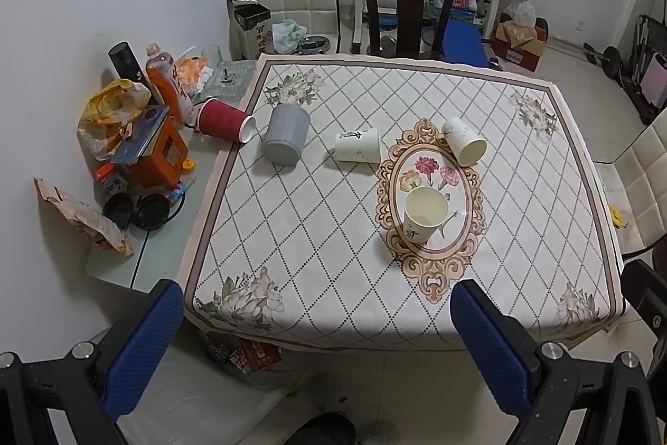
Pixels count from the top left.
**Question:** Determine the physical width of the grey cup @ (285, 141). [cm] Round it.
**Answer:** 8 cm.

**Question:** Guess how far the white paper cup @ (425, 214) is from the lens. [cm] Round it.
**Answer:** 48 cm.

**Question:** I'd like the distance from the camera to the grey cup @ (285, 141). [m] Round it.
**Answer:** 0.61 m.

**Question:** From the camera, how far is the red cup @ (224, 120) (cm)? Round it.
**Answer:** 66 cm.

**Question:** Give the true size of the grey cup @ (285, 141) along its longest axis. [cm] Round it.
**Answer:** 13 cm.

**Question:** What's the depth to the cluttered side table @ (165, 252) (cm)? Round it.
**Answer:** 58 cm.

